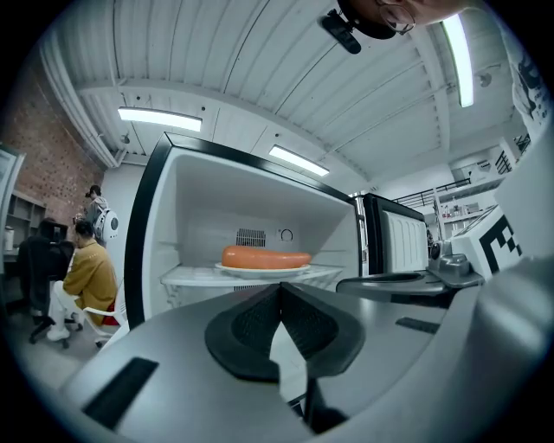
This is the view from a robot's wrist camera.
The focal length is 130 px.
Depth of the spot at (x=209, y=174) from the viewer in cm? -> The spot at (x=209, y=174) sits about 16.4 cm away.
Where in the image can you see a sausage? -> (x=265, y=257)
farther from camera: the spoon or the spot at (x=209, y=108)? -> I can't answer that: there isn't a spoon in the photo.
